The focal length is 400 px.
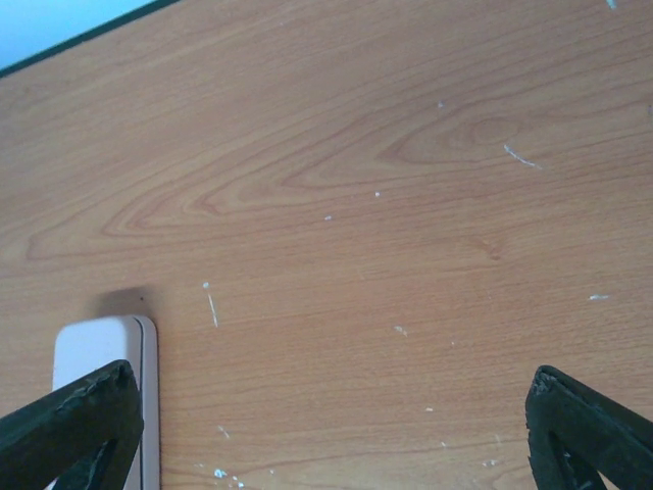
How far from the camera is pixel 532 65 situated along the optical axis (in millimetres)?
238

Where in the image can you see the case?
(97, 352)

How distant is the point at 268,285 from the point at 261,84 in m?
0.15

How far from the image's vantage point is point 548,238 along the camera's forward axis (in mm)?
218

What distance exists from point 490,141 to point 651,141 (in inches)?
3.14

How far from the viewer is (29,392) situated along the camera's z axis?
0.33m

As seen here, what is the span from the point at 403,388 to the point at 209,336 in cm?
13.7

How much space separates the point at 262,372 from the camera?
0.854ft

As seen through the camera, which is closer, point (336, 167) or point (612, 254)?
point (612, 254)

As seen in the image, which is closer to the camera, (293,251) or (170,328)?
(293,251)

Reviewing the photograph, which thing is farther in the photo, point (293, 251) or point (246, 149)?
point (246, 149)

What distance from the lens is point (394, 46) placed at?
27.2 centimetres

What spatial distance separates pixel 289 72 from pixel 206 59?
0.268 feet

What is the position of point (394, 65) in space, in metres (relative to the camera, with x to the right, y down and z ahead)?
(0.046, -0.120, 0.269)

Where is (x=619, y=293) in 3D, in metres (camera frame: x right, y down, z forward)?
(0.150, 0.026, 0.202)

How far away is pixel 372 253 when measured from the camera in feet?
0.82

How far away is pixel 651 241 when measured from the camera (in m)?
0.20

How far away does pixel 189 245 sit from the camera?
299 mm
